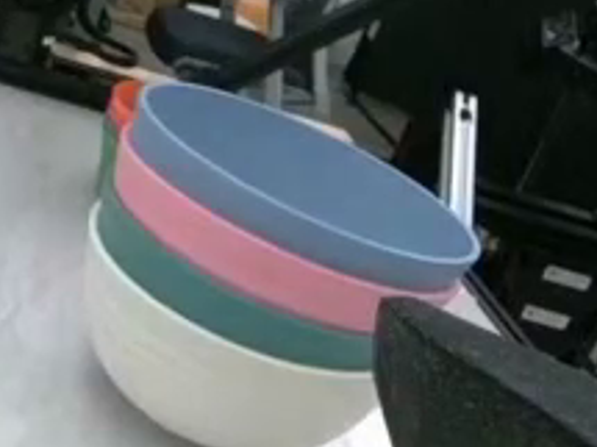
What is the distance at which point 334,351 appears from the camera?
354mm

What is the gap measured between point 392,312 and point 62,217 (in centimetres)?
46.7

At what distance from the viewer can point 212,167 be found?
1.097 feet

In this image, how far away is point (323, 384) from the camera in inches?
14.15

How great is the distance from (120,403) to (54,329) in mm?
58

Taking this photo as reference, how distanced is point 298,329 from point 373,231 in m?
0.101

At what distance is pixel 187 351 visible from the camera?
1.158 ft

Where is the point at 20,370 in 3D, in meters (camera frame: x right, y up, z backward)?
(-0.124, -0.067, -0.392)

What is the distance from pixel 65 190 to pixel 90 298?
22.1 cm

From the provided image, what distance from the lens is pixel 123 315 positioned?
14.36 inches

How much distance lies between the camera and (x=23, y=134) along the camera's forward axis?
64.4 cm

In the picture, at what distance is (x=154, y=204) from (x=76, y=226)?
8.24 inches

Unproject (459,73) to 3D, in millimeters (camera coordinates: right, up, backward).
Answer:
(135, 132, -835)

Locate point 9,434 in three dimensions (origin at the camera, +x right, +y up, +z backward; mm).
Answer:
(-116, -86, -352)

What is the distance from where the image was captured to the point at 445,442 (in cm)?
9.5

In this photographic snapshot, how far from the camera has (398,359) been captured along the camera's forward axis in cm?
10.6

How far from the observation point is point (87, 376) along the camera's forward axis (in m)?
0.412
